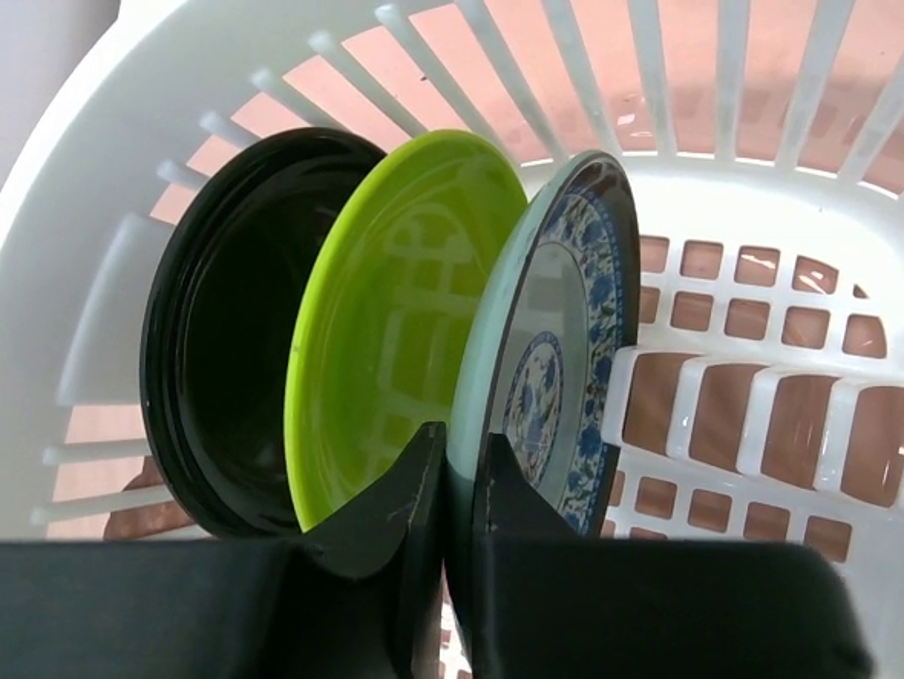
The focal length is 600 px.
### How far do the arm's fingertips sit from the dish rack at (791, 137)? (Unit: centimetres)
14.8 centimetres

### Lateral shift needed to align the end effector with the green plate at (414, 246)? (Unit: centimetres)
1.6 centimetres left

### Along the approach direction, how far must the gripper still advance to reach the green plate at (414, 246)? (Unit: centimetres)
5.6 centimetres

